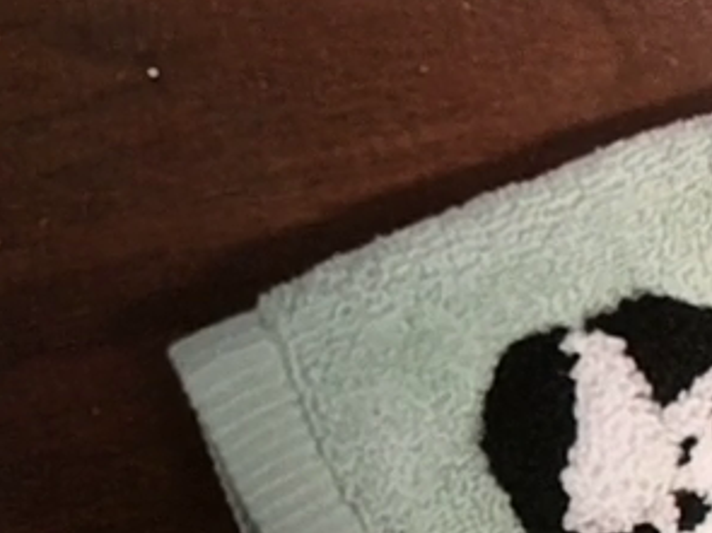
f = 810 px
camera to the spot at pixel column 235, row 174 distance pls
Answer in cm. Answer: 12.9 cm.
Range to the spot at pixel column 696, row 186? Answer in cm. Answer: 14.3 cm.
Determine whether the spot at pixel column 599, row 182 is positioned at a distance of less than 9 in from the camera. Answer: Yep.
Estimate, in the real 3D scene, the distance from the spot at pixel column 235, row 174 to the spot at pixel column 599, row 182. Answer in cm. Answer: 6.3 cm.
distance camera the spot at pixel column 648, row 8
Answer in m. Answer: 0.151 m.
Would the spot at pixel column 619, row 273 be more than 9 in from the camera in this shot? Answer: Nope.
